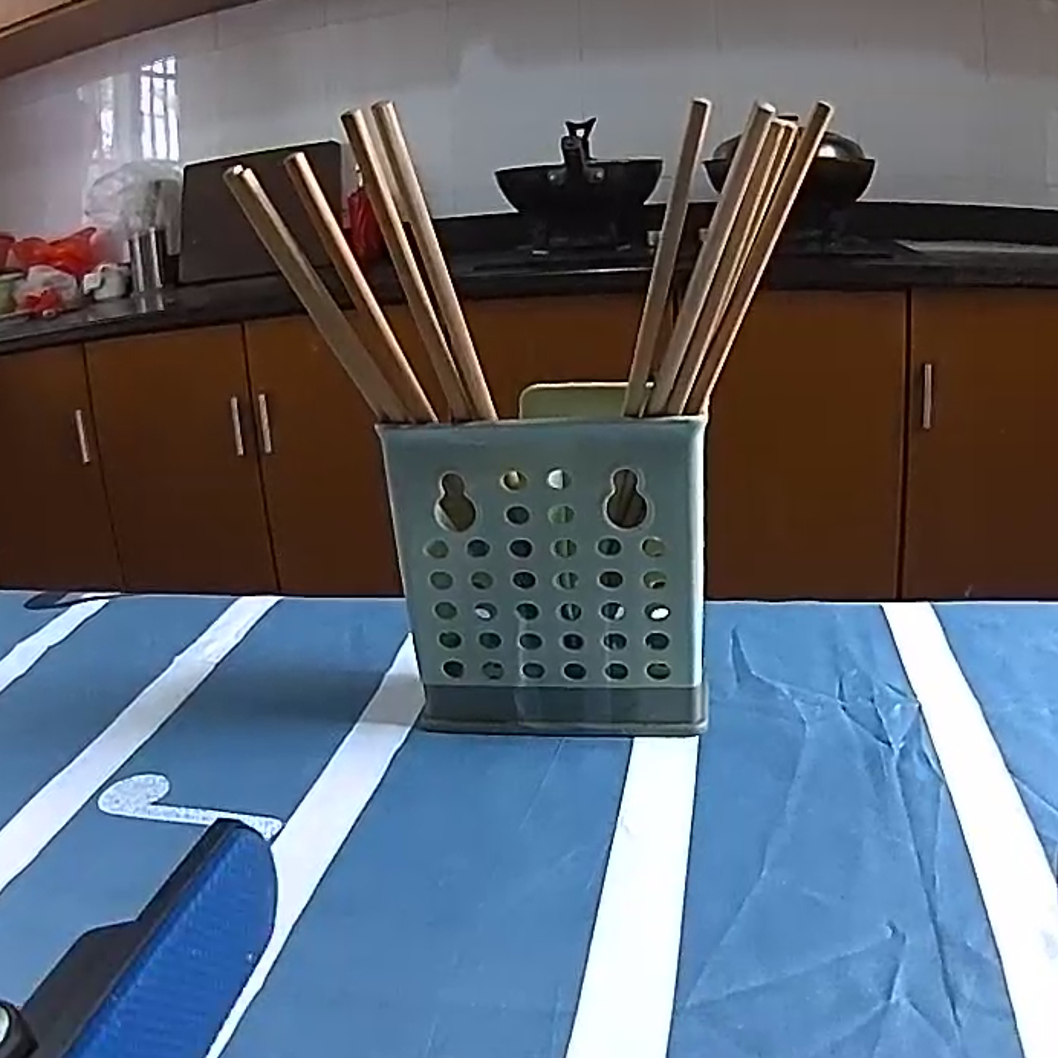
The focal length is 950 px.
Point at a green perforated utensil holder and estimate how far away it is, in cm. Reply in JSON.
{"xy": [548, 540], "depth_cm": 38.3}
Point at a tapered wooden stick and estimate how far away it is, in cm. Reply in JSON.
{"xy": [251, 194], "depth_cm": 30.1}
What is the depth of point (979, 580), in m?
1.623
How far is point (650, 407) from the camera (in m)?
0.360
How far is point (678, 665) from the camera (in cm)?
40.5
